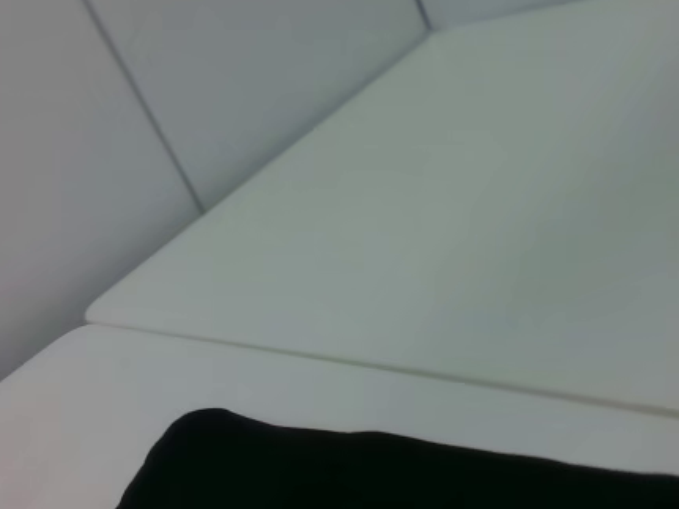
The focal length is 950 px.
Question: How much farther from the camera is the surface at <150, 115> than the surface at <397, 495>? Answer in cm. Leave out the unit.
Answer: 46.3

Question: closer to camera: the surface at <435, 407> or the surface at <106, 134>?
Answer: surface at <435, 407>

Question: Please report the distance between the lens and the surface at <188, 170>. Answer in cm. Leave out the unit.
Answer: 96.1

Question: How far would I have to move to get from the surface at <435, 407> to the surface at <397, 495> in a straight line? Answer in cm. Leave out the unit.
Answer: 6.4

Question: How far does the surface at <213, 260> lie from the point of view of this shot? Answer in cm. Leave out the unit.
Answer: 83.1

